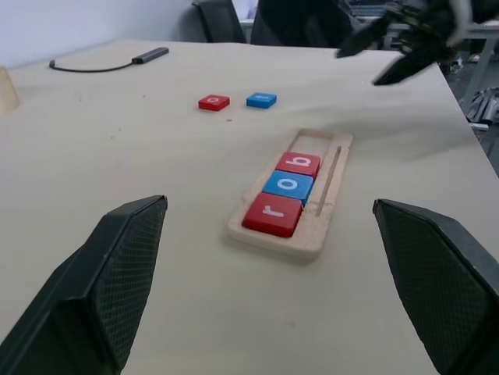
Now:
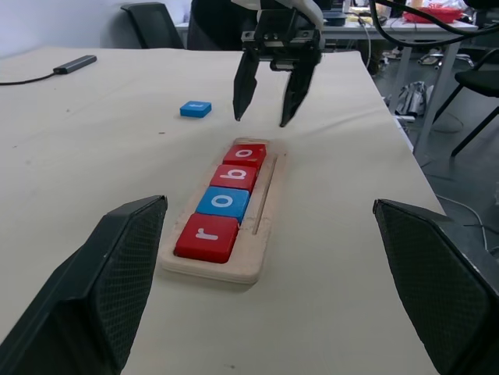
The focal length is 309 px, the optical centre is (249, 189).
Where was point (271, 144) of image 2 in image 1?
[335, 136]
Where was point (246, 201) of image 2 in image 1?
[310, 186]
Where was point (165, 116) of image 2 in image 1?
[232, 105]
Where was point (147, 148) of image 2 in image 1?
[216, 133]
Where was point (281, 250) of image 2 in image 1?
[342, 233]
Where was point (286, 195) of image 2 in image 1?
[348, 185]
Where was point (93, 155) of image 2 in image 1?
[167, 136]
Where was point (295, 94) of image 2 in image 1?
moved
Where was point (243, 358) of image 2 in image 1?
[304, 323]
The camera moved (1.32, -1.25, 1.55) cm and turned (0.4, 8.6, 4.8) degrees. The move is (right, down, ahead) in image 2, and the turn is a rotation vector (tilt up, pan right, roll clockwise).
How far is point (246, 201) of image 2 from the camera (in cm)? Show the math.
Same point in image 1: (310, 186)
Lens distortion: small
Corrected for the turn = (310, 186) rotated by (-0.4, -8.6, -4.8) degrees = (263, 185)
Parallax in x = 263 - 246 = 17 px
Pixels from centre = 263 - 249 = 14 px
Depth = (focal length * move right - pixels from centre * move ahead) / parallax = (309 * 1.32 - 14 * 1.55) / 17 = (407.88 - 21.7) / 17 = 386.18 / 17 = 22.7 cm
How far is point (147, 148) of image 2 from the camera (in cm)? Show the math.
Same point in image 1: (216, 133)
Lens distortion: small
Corrected for the turn = (216, 133) rotated by (-0.4, -8.6, -4.8) degrees = (163, 139)
Parallax in x = 163 - 147 = 16 px
Pixels from centre = 163 - 249 = -86 px
Depth = (focal length * move right - pixels from centre * move ahead) / parallax = (309 * 1.32 - (-86) * 1.55) / 16 = (407.88 - (-133.3)) / 16 = 541.18 / 16 = 33.8 cm
